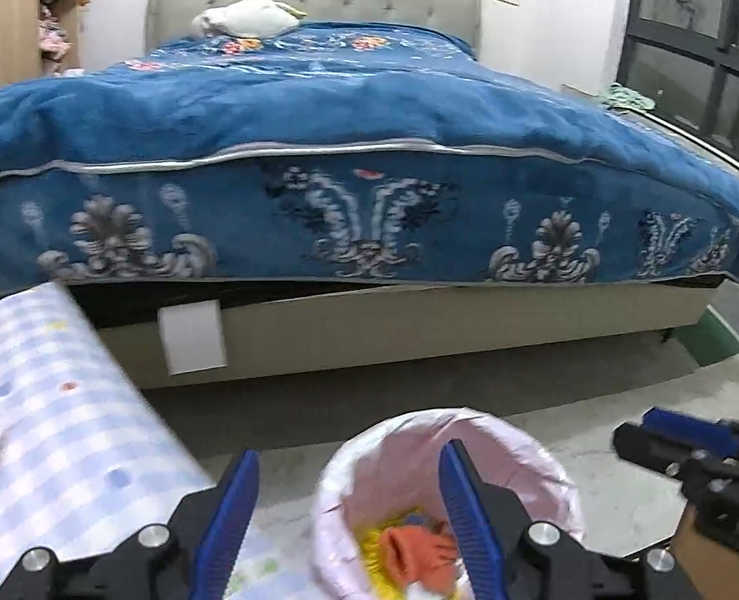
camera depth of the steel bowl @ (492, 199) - No steel bowl visible
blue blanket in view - Yes
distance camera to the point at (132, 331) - 19.3 inches
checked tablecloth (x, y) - (79, 427)
